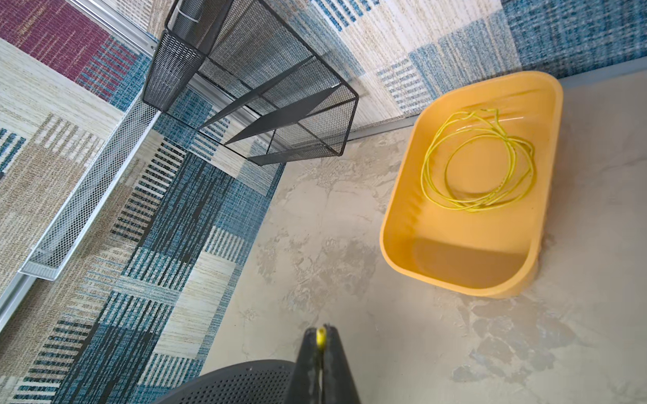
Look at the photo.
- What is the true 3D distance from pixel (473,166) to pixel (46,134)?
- 795 mm
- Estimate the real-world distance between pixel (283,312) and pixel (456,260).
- 344 mm
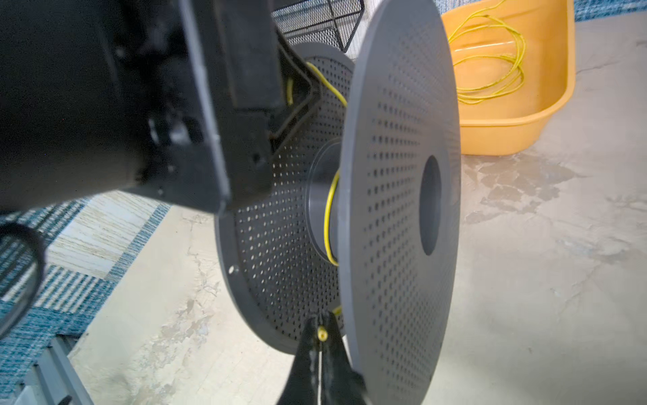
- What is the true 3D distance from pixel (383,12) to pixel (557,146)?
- 314 mm
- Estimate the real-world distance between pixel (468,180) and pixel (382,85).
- 266 mm
